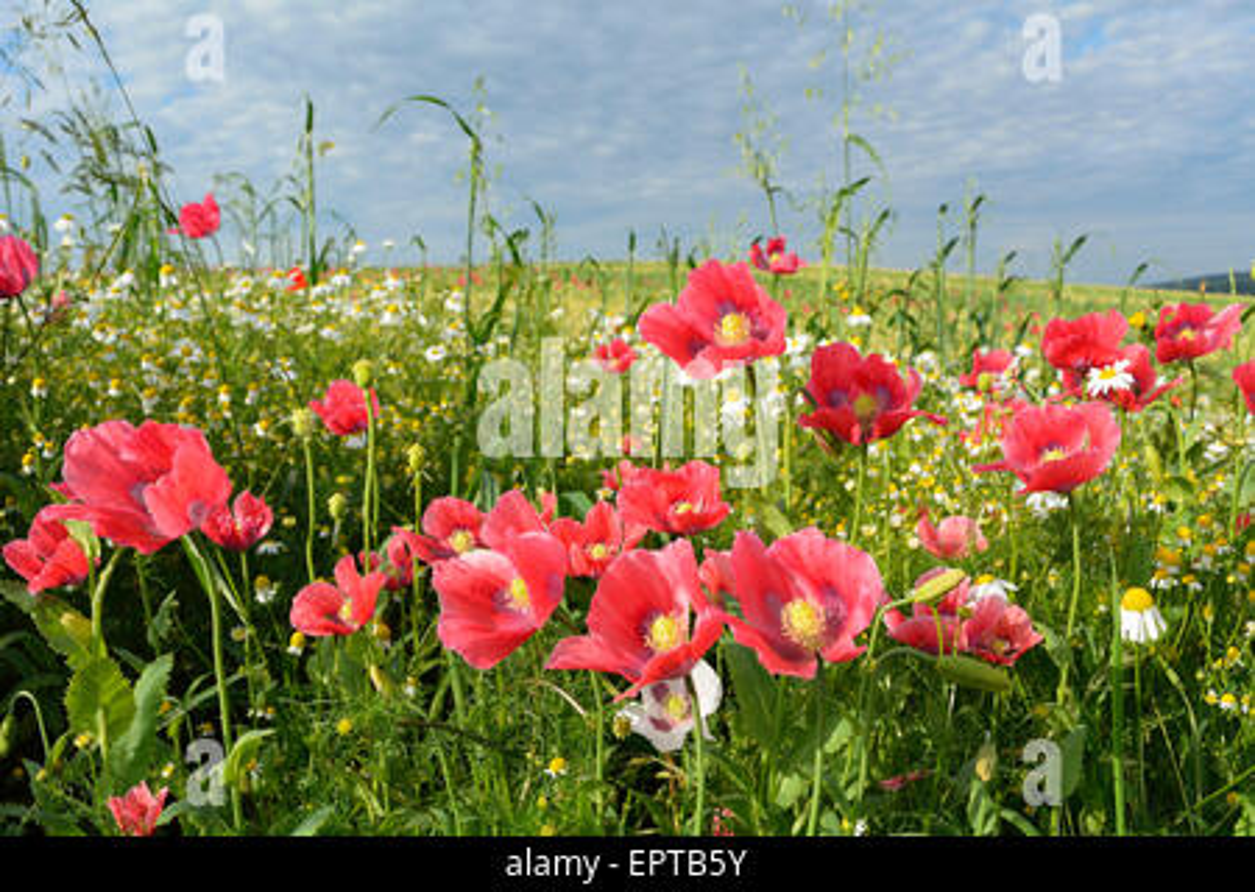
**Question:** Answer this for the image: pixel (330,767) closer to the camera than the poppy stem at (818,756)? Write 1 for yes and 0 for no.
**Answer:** 0

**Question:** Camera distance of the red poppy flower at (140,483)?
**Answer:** about 68.4 cm

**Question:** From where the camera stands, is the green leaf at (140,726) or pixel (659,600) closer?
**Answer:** pixel (659,600)

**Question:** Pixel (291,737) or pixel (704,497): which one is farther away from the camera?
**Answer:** pixel (291,737)

